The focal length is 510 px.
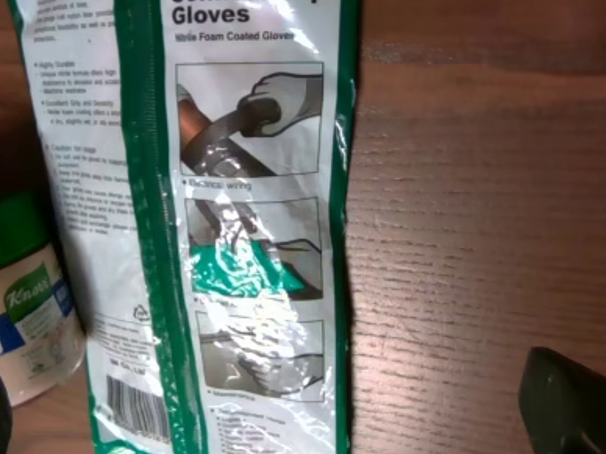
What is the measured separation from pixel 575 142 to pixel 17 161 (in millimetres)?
224

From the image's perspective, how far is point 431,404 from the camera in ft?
0.692

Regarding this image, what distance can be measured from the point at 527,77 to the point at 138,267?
15.8 centimetres

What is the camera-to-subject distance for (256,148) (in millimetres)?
173

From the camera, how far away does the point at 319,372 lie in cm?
20.4

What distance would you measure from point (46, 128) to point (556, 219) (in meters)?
0.196

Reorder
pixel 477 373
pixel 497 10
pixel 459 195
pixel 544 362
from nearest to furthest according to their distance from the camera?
pixel 544 362 < pixel 497 10 < pixel 459 195 < pixel 477 373

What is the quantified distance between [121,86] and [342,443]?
0.561ft

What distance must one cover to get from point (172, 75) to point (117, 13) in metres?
0.030

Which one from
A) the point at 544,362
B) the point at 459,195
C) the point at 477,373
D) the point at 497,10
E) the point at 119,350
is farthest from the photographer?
the point at 119,350

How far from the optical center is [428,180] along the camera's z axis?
7.06 inches

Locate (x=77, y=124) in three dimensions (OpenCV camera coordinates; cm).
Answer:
(-9.1, -4.2, 19.6)

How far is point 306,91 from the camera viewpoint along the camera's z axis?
16.8cm

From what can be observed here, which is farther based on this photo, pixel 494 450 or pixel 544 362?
pixel 494 450

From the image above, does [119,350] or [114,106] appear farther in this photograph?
[119,350]

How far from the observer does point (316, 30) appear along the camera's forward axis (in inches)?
6.37

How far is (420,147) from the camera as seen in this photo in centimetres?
17.6

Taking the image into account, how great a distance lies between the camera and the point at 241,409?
220 millimetres

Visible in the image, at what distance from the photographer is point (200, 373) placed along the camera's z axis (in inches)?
8.54

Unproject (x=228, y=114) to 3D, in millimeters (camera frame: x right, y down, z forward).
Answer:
(-25, -38, 169)

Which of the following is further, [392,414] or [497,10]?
[392,414]

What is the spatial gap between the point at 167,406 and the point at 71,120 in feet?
0.447

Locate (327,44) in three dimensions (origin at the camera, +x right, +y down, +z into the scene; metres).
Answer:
(0.007, -0.059, 0.164)
